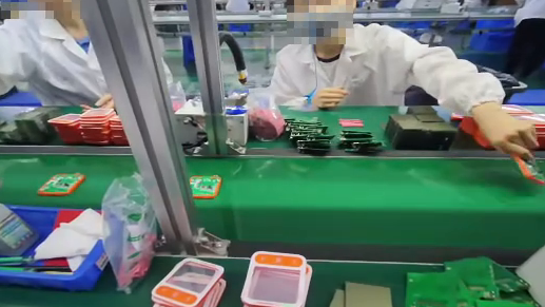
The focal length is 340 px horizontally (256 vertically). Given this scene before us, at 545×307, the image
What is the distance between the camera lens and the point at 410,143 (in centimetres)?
80.1

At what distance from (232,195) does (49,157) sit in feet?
1.68

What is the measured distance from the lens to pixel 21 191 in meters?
0.94

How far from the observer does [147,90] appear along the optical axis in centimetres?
29.3

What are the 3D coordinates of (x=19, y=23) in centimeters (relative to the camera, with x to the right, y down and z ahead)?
(-72.6, -48.8, 96.9)

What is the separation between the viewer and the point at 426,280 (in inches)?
17.06

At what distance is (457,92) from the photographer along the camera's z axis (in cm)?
76.6

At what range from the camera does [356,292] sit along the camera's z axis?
1.337 feet

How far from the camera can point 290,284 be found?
13.51 inches

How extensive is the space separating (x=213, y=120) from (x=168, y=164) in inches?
14.32

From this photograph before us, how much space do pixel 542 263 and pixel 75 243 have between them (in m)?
0.58

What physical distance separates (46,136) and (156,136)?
0.71 metres

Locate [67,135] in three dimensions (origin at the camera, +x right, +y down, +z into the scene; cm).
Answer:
(-52.0, -5.8, 83.4)

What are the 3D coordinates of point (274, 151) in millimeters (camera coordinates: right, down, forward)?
(3, -3, 790)

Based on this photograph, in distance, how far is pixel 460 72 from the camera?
0.82 meters

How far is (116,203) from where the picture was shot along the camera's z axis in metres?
0.35
